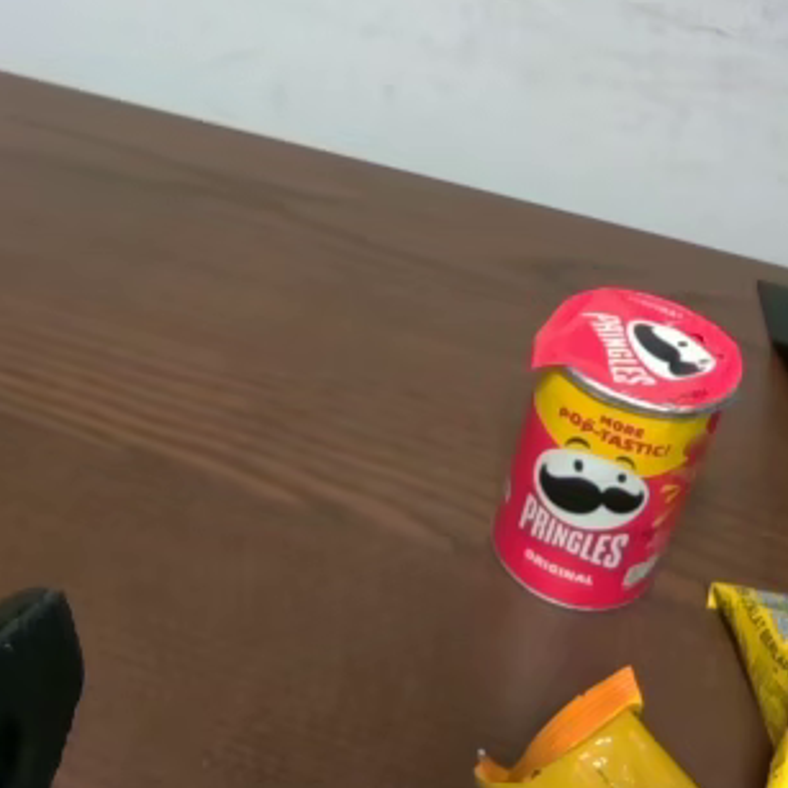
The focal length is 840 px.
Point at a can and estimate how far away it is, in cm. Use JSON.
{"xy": [635, 365], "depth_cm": 27.4}
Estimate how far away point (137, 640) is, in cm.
27.1
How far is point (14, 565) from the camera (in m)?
0.285
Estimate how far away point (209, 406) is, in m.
0.371
